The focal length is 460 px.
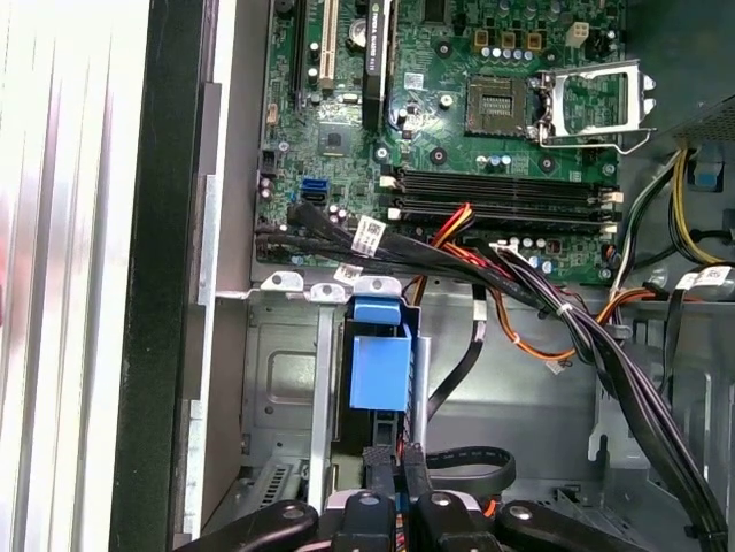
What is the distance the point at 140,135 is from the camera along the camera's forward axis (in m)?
0.148

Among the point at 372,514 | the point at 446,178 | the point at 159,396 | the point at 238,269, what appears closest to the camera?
the point at 372,514

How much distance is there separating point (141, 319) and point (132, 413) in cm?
3.0

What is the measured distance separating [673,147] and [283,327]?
290 millimetres

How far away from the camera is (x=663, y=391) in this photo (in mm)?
231

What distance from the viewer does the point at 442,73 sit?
311 millimetres

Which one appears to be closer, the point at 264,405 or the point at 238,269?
the point at 238,269

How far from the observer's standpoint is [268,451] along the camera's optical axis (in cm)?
31.3

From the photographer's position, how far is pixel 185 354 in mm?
151

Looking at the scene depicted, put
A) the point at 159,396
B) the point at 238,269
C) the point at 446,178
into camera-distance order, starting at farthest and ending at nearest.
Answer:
the point at 446,178, the point at 238,269, the point at 159,396

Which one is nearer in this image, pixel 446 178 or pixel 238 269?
pixel 238 269

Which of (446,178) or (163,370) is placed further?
(446,178)

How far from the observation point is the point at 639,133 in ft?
0.954

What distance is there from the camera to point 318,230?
251 mm

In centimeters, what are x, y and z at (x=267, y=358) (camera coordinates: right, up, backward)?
(-6.8, -5.4, -31.6)

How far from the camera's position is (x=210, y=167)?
0.154 m

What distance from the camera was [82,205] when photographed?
0.321 meters

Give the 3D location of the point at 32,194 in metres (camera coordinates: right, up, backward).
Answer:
(-0.236, 0.061, -0.321)

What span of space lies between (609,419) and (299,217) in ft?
0.704

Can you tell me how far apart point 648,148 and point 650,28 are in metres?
0.076

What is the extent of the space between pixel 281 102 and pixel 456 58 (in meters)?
0.124

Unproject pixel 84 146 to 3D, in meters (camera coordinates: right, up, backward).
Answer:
(-0.200, 0.096, -0.322)

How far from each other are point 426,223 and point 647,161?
170mm
